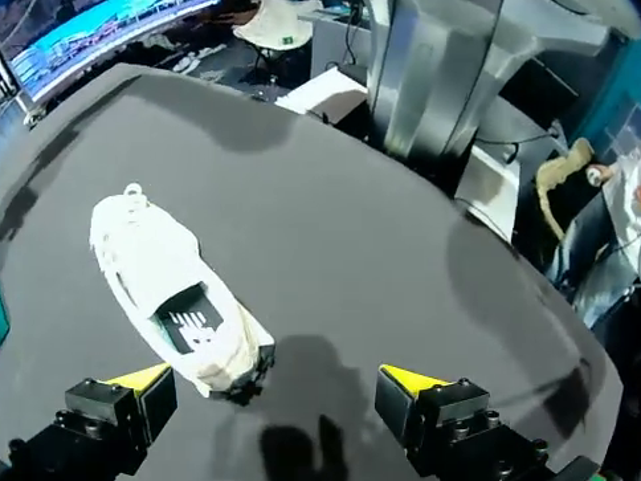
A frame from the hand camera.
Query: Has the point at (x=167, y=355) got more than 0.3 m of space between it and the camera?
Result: Nope
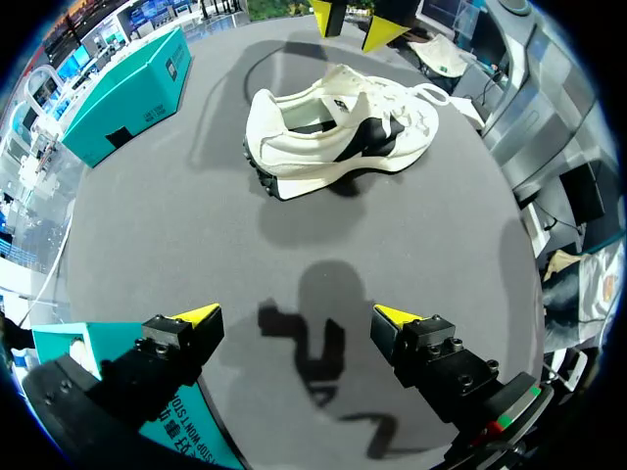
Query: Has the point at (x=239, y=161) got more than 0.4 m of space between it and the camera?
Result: Nope
